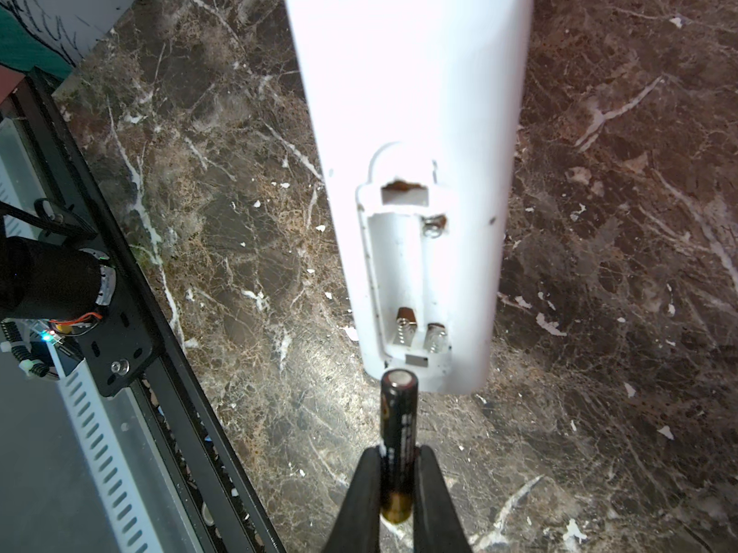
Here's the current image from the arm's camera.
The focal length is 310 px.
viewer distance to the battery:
0.078 metres
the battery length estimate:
0.044 metres
